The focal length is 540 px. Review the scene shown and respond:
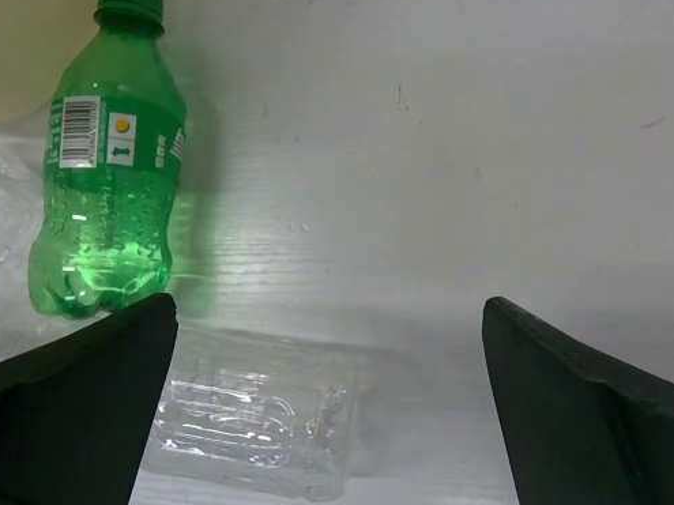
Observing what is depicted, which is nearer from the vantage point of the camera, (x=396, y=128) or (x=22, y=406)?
(x=22, y=406)

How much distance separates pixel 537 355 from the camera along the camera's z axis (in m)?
0.106

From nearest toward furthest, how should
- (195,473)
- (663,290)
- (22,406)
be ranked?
(22,406) → (663,290) → (195,473)

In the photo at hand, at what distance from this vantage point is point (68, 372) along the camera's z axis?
96 millimetres

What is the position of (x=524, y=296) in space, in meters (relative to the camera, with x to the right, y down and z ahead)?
(0.090, 0.021, 0.255)

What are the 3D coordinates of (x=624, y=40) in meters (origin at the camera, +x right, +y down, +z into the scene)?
(0.141, -0.104, 0.255)

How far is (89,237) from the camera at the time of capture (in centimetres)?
23.4

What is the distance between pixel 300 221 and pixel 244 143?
0.051m

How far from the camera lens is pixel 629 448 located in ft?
0.233

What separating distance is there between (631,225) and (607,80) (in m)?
0.072

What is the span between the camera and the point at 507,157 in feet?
0.853

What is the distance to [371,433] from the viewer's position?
10.29 inches

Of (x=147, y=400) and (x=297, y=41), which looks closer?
(x=147, y=400)

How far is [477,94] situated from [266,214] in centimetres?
12.2

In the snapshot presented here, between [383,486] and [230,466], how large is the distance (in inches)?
3.00

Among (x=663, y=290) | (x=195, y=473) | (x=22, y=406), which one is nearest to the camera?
(x=22, y=406)

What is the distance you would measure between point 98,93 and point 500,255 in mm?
197

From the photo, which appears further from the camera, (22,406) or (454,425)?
(454,425)

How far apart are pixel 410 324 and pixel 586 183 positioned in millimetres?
109

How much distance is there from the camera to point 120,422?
0.117m

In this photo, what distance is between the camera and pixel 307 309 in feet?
0.883

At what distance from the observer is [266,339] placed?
0.271m

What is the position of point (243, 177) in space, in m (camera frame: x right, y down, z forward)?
(-0.049, -0.039, 0.278)
